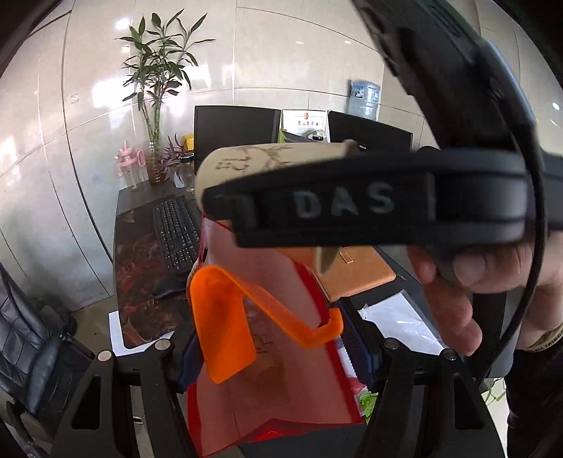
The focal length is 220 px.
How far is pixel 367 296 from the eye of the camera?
49.5 centimetres

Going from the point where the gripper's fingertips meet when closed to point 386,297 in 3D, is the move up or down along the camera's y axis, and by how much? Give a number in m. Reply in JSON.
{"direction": "down", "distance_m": 0.099}

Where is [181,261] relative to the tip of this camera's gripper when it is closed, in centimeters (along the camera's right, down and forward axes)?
(-26.4, 1.2, 42.1)

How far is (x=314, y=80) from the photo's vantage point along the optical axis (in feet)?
4.178

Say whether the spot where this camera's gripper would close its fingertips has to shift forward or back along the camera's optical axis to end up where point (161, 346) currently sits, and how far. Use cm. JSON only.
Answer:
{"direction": "back", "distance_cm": 6.2}

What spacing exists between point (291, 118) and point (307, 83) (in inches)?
12.49

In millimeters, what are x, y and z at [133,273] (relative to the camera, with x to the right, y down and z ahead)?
(-423, 84, 530)

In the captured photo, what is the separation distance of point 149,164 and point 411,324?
1.267m

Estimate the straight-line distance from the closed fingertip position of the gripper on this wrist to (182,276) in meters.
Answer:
0.453

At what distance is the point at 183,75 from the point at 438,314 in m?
1.326

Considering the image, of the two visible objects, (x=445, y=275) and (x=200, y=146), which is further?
(x=200, y=146)

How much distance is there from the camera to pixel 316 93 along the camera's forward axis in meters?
1.362

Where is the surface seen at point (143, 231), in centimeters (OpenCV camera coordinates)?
(-48.9, -4.6, 68.0)

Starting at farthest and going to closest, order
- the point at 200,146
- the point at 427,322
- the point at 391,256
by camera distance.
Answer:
the point at 200,146
the point at 391,256
the point at 427,322

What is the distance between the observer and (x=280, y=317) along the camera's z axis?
8.0 centimetres

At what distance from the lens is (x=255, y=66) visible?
1002mm

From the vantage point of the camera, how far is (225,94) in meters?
1.037

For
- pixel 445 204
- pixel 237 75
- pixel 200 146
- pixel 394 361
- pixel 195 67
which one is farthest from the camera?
pixel 237 75

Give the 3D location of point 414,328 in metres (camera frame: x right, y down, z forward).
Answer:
(0.326, 0.200, 0.412)

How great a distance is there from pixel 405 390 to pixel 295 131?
1.673 meters

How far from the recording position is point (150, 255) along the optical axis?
590 millimetres

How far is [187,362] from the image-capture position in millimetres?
67

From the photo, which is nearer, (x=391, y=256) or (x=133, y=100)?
(x=391, y=256)

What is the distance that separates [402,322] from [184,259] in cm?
58.4

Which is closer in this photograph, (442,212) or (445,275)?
(442,212)

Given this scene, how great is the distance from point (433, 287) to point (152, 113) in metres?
1.270

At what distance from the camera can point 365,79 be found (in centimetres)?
148.8
